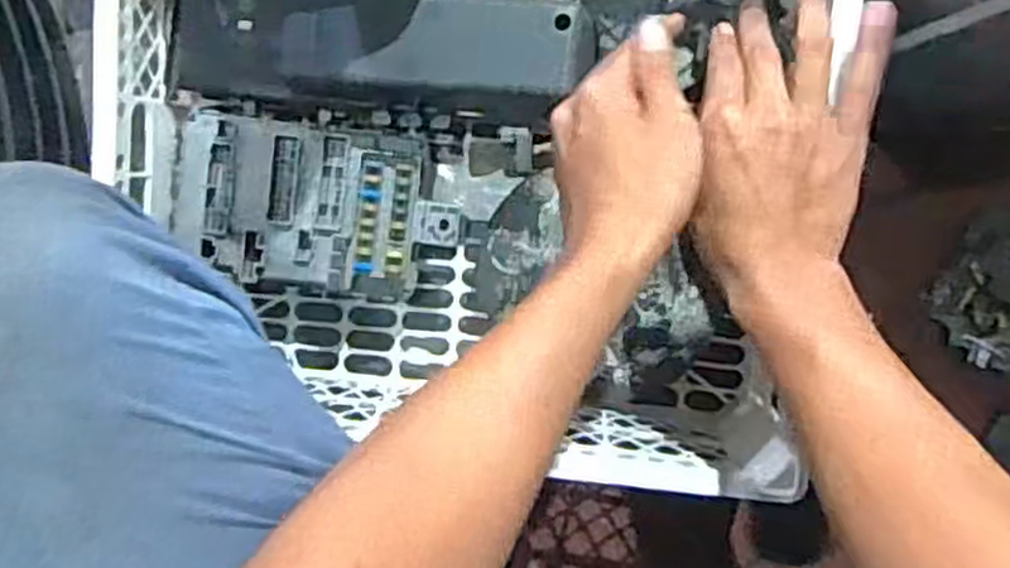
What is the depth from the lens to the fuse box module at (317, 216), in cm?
61.5
